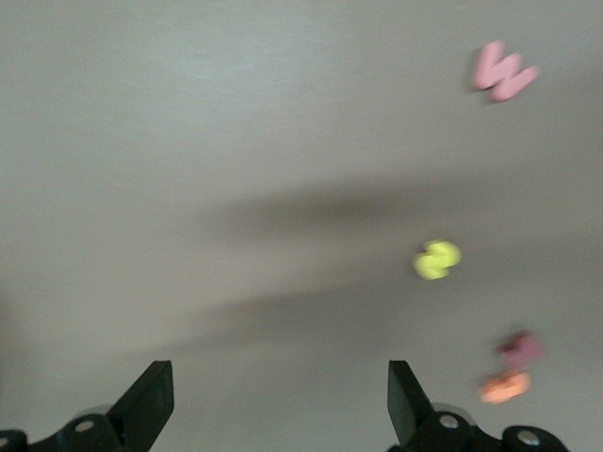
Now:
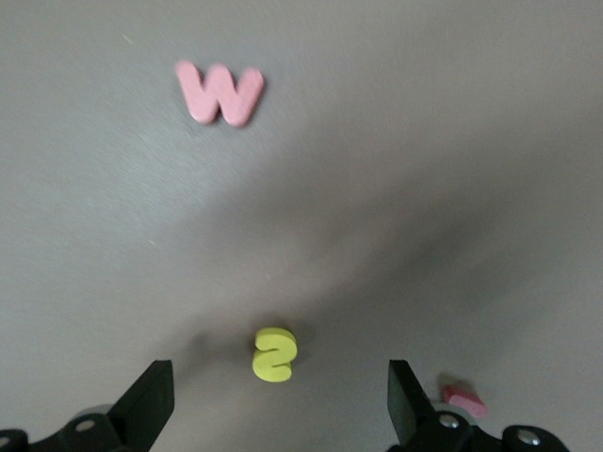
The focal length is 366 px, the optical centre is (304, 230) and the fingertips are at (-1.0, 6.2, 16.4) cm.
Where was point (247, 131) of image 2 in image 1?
[499, 106]
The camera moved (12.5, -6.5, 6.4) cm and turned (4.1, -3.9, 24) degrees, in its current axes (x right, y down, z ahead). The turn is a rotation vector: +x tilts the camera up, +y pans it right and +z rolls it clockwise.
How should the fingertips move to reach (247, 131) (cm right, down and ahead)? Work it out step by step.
Match in image 1: (499, 106)
Lens distortion: small
With the camera's turn undone = (499, 106) rotated by (-4.1, 3.9, -24) degrees = (462, 57)
Disparity in x = 462 − 247 = 215 px
Pixels from centre = 462 − 304 = 158 px
Depth = (focal length × move right − pixels from centre × move ahead) ÷ disparity = (366 × 12.5 − 158 × 6.4) ÷ 215 = (4575 − 1011.2) ÷ 215 = 3563.8 ÷ 215 = 16.6 cm
Right of the camera = (x − centre x) × depth ÷ focal length = (247 − 304) × 16.6 ÷ 366 = -2.6 cm
Down from the camera = (y − centre y) × depth ÷ focal length = (131 − 230) × 16.6 ÷ 366 = -4.5 cm
From the fingertips = (right, down, depth) − fingertips = (-2.6, -4.5, 16.6) − (-1.0, 6.2, 16.4) = (-1.6, -10.7, 0.2) cm
If I closed now, would that point be between the fingertips? no
